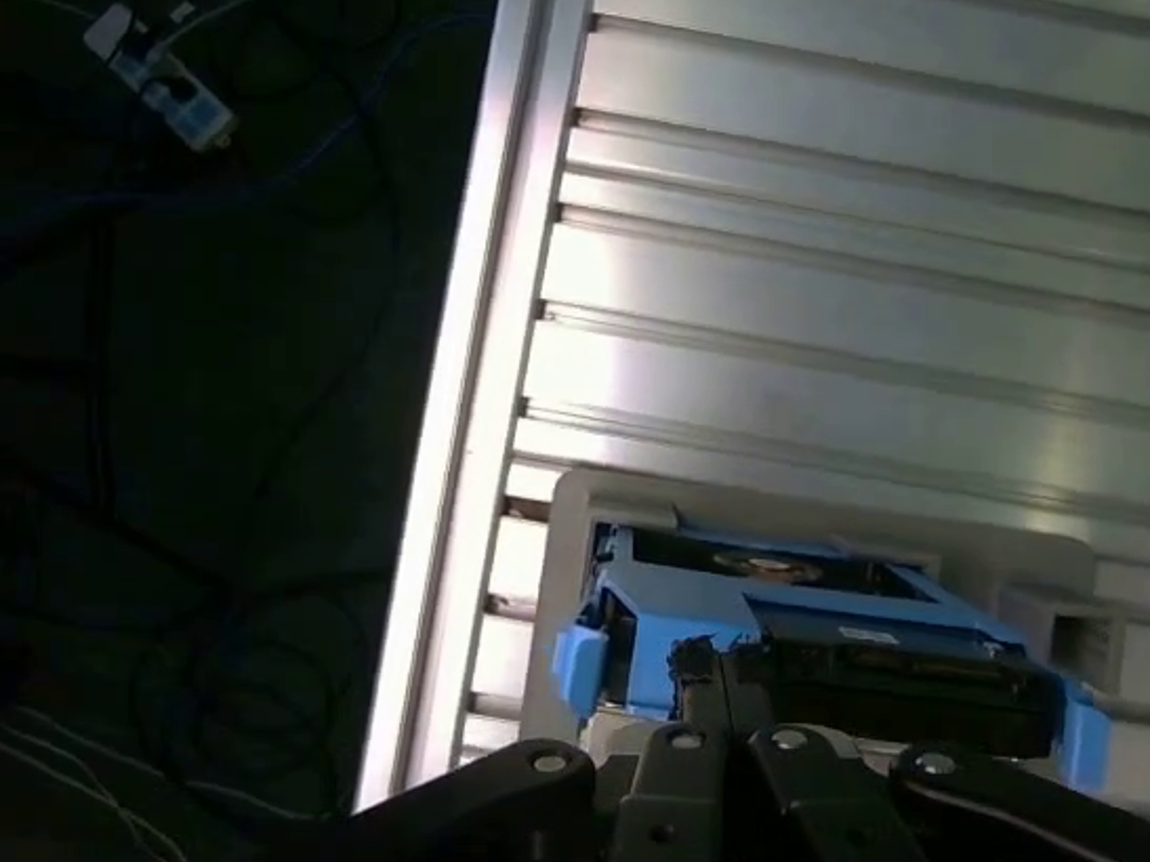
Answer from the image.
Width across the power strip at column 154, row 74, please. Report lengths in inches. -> 2.9 inches
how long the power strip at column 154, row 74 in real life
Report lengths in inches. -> 9.5 inches
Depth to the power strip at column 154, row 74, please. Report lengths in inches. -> 43.6 inches
